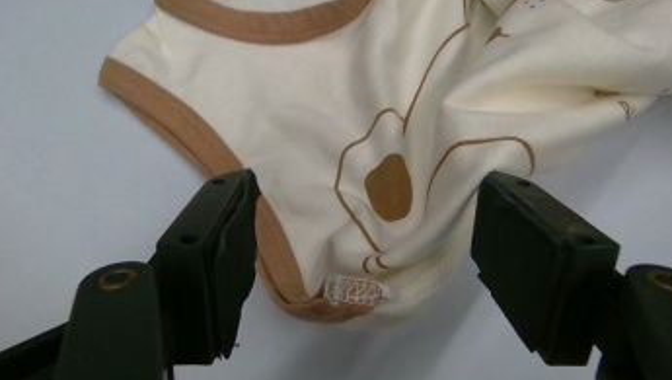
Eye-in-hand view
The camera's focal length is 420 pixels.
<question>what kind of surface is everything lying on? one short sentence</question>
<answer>It's a plain, pale white or light grey surface.</answer>
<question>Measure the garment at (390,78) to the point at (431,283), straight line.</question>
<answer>Looks like 0.081 metres.</answer>
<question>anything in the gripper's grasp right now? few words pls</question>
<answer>Nothing clearly gripped; jaws are open</answer>
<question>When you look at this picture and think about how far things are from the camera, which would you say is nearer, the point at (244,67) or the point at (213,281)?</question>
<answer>I'd say the point at (213,281).</answer>
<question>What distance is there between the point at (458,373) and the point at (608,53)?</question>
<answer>It comes to 0.117 metres.</answer>
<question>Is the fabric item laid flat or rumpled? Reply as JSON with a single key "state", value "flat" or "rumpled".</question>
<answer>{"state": "rumpled"}</answer>
